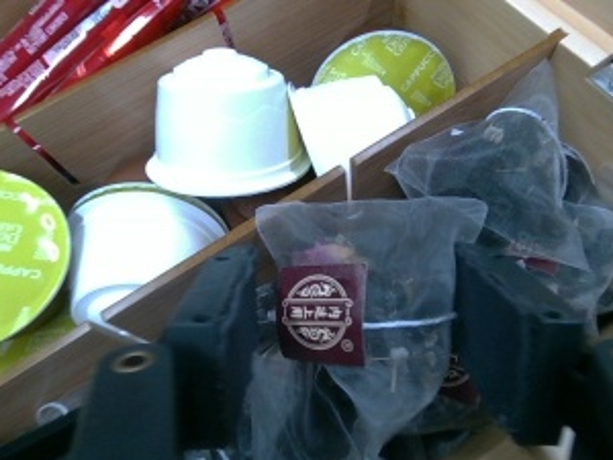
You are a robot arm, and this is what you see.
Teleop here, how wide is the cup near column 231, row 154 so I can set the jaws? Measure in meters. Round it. ~0.04 meters
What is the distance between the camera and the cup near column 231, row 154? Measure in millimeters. ~125 millimeters
